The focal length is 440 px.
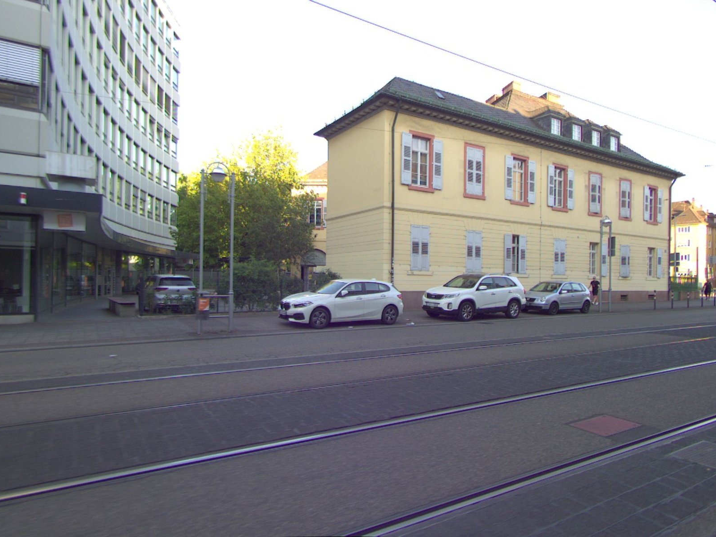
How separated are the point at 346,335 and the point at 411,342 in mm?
1791

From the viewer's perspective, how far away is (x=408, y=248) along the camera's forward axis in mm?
20330

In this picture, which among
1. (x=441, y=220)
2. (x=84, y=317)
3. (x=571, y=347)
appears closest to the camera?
(x=571, y=347)

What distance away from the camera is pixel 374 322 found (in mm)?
14423

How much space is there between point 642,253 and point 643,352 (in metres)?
27.5

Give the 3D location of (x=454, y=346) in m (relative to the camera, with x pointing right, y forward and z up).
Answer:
(1.93, 8.97, -1.51)

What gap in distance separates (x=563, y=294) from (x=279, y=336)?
1464cm

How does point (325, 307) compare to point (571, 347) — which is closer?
point (571, 347)

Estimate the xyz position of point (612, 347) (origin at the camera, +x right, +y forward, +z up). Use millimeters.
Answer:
(5036, 8972, -1517)

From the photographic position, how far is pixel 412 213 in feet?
67.3

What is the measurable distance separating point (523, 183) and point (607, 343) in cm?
1675

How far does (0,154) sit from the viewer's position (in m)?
12.4

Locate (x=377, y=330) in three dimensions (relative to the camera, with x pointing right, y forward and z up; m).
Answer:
(0.54, 12.56, -1.69)

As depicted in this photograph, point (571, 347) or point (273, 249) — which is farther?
point (273, 249)

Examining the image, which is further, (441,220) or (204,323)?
(441,220)

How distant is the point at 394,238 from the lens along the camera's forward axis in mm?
19963

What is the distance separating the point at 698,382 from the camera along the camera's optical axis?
20.2 feet

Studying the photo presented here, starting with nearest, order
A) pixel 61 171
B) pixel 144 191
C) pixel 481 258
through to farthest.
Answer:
1. pixel 61 171
2. pixel 481 258
3. pixel 144 191

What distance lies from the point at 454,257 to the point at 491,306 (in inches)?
198

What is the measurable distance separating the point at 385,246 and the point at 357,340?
31.6 ft

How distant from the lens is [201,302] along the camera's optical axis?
37.1ft

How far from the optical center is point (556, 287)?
66.0ft

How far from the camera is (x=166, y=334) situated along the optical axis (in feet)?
35.8
